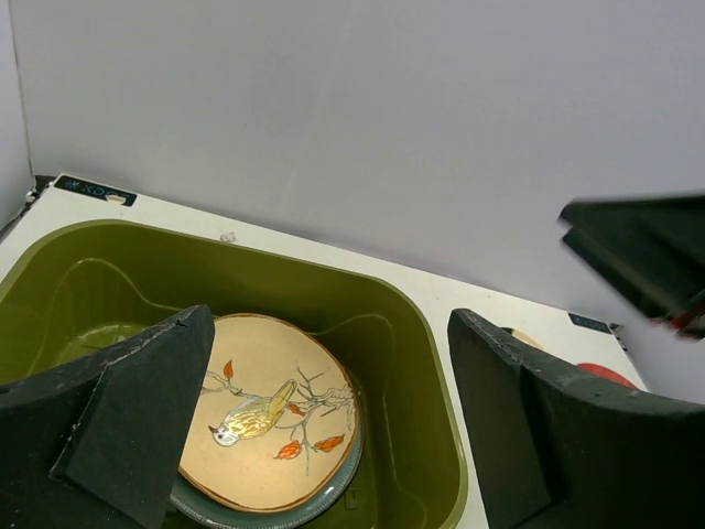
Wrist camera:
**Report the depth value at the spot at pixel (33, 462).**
6.7cm.

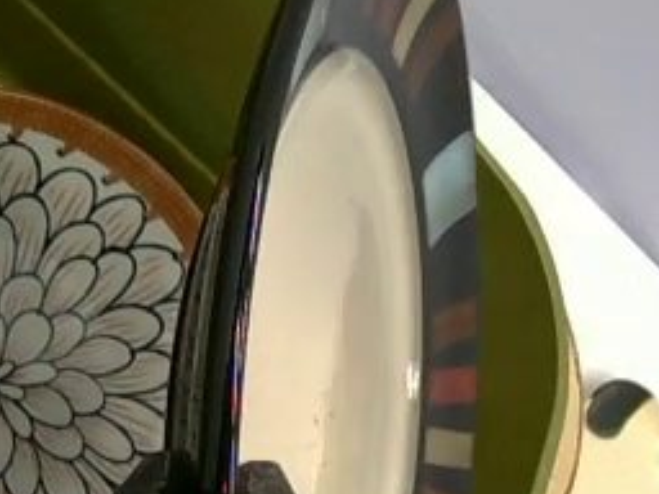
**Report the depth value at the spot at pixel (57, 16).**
37.5cm.

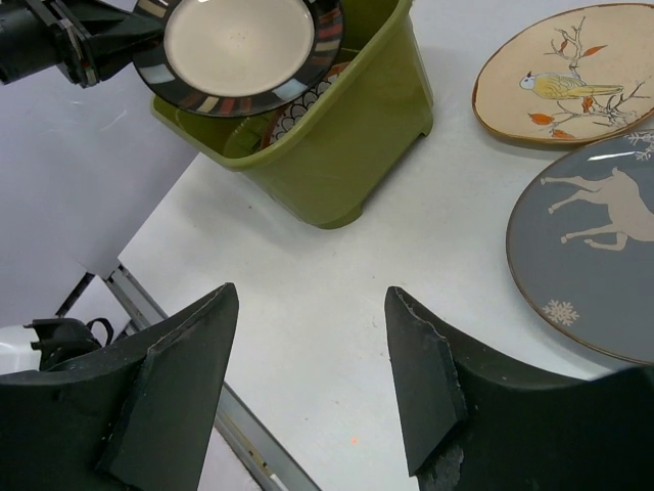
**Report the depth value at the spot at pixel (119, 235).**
79.1cm.

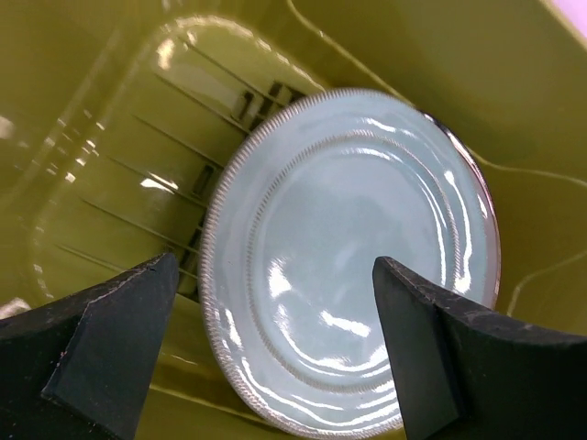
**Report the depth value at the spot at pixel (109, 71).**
20.5cm.

